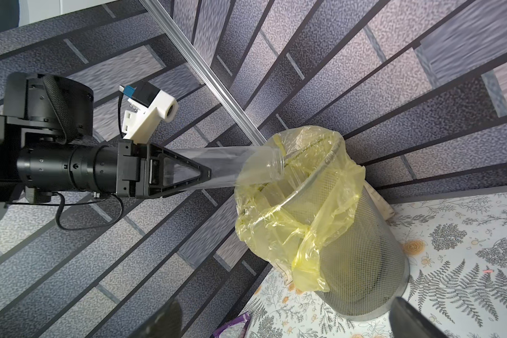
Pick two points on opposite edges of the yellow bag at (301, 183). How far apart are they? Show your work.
Real size ≈ 27.2 cm
Opposite edges: (272, 264), (322, 127)
Size in pixels = sqrt((322 - 272)^2 + (264 - 127)^2) = 146 px
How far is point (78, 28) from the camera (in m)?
0.592
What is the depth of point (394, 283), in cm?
36.7
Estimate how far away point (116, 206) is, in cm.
58.6
